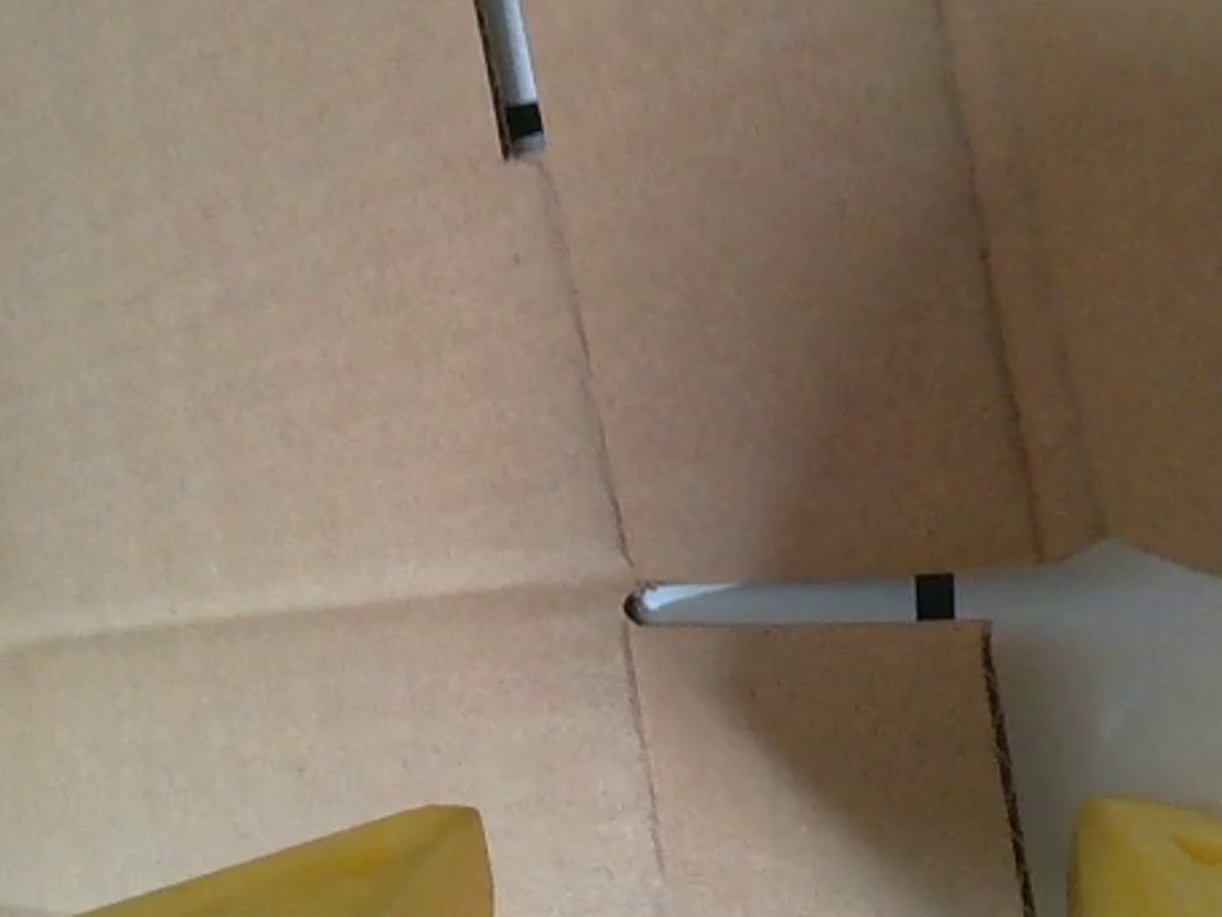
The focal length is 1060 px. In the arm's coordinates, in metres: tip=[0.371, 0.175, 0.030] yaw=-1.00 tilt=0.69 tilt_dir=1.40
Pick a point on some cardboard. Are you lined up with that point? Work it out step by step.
Cardboard: pixel (783, 215)
Spot straight below the gripper: (858, 805)
Gap right in the picture ≈ -0.006 m
Gap up in the picture ≈ 0.059 m
Picture right, in the arm's axes = (cos(yaw), sin(yaw)) = (cos(-1.00), sin(-1.00)) = (0.540, -0.841)
Picture up, in the arm's axes = (-sin(yaw), cos(yaw)) = (0.841, 0.540)
Move = gap right × picture right + gap up × picture up = -0.006 × (0.540, -0.841) + 0.059 × (0.841, 0.540) = (0.046, 0.037) m
New position = tip + move = (0.371, 0.175) + (0.046, 0.037) = (0.417, 0.212) m
Length of the move = √(0.046² + 0.037²) = 0.059 m
Lined up (within 0.02 m)? 0.059 ≥ 0.02, so no
